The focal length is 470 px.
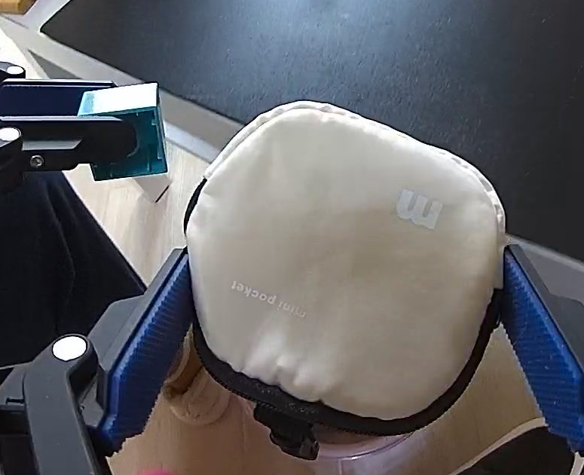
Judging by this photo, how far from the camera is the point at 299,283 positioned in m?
0.11

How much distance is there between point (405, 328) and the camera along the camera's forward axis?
4.10 inches

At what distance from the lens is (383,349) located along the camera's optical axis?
104mm

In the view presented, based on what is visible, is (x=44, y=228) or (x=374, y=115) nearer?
(x=374, y=115)

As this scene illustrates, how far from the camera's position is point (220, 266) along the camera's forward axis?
0.376ft

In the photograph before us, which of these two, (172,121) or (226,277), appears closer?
(226,277)

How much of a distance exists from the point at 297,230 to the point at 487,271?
47mm

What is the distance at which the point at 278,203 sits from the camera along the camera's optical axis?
11.6 centimetres

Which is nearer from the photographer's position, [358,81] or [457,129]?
[457,129]

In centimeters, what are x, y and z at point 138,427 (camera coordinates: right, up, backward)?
(-3.0, -3.8, -8.2)

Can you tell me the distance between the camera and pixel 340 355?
0.11 meters

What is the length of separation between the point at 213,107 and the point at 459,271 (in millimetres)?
205

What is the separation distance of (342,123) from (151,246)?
716 millimetres

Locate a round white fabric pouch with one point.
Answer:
(343, 251)

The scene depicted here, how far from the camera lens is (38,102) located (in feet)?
0.53

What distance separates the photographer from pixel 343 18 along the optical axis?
27.9cm

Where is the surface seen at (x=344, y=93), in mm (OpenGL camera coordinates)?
(30, 81, -253)
